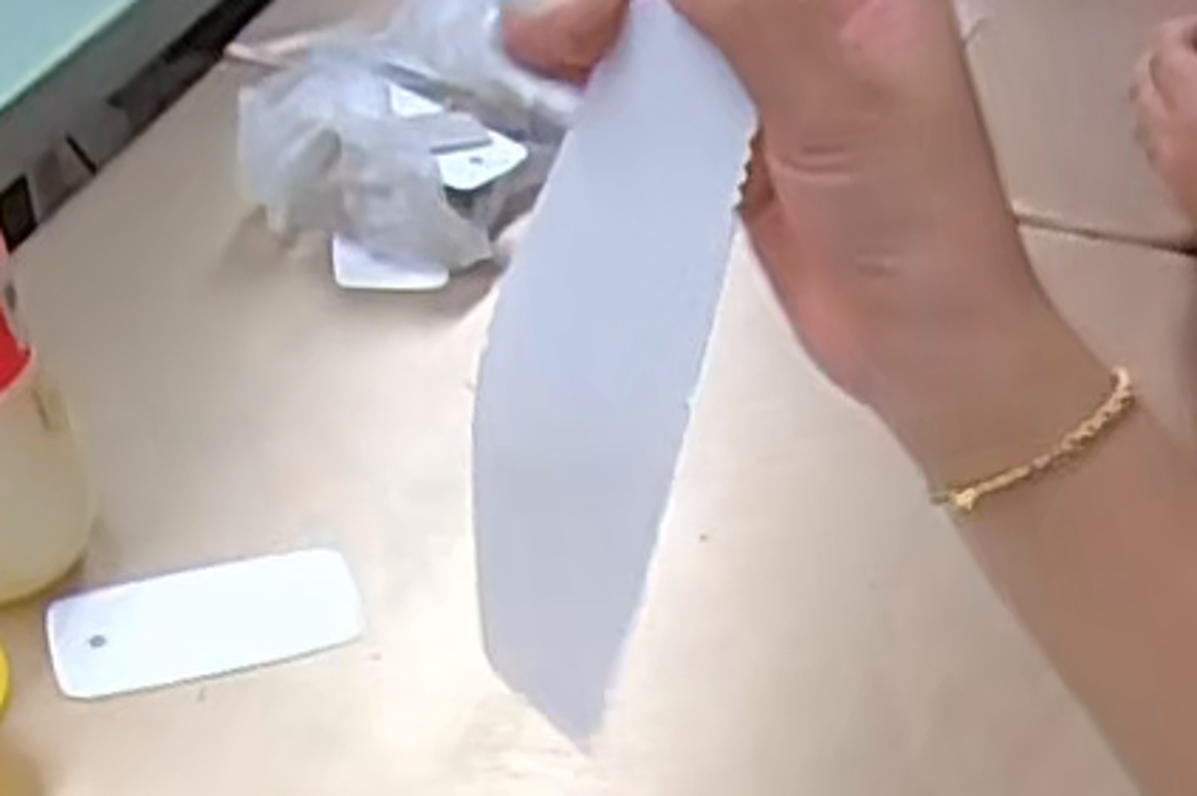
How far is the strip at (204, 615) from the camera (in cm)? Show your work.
Edges: (49, 657), (360, 595)
Physical span: about 11.1 cm
Apparent span = sqrt((360 - 49)^2 + (657 - 595)^2) = 317 px
Focal length: about 1660 px
Distance = focal length * physical span / apparent span = 1660 * 11.1 / 317 = 58.1 cm
